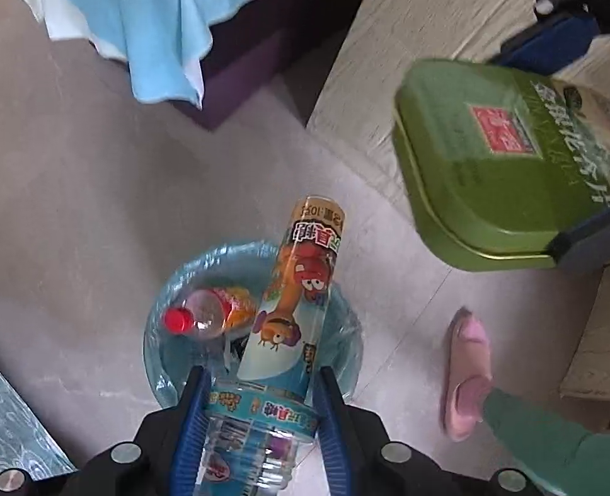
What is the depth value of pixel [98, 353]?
about 60.7 centimeters
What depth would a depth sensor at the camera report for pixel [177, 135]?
about 72.5 centimeters
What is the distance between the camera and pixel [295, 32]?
about 66.5 centimeters
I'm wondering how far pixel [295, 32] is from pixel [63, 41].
about 57.7 centimeters
